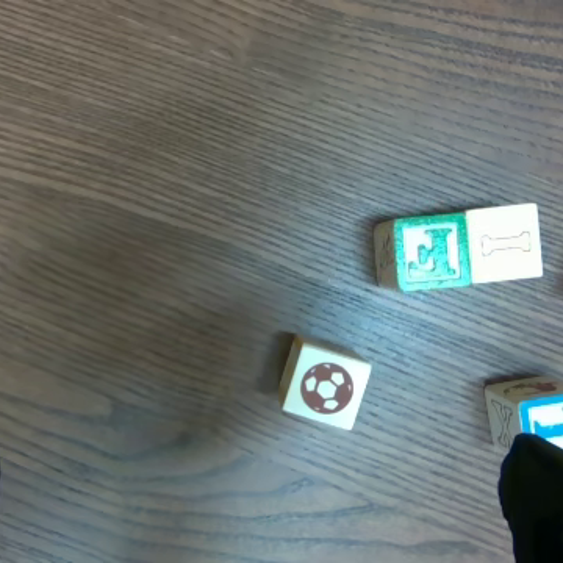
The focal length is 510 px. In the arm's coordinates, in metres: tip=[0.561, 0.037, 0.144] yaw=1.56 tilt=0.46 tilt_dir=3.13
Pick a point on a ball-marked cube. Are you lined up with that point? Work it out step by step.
Ball-marked cube: pixel (324, 382)
Spot straight below the gripper: (227, 354)
Gap right in the picture ≈ 0.041 m
Gap up in the picture ≈ -0.007 m
Picture right, in the arm's axes = (cos(yaw), sin(yaw)) = (cos(1.56), sin(1.56)) = (0.011, 1.000)
Picture up, in the arm's axes = (-sin(yaw), cos(yaw)) = (-1.000, 0.011)
Move = gap right × picture right + gap up × picture up = 0.041 × (0.011, 1.000) + (-0.007) × (-1.000, 0.011) = (0.007, 0.041) m
Target = tip + move = (0.561, 0.037) + (0.007, 0.041) = (0.568, 0.078) m
Distance to move = √(0.007² + 0.041²) = 0.042 m
Lined up (within 0.02 m)? 0.042 ≥ 0.02, so no
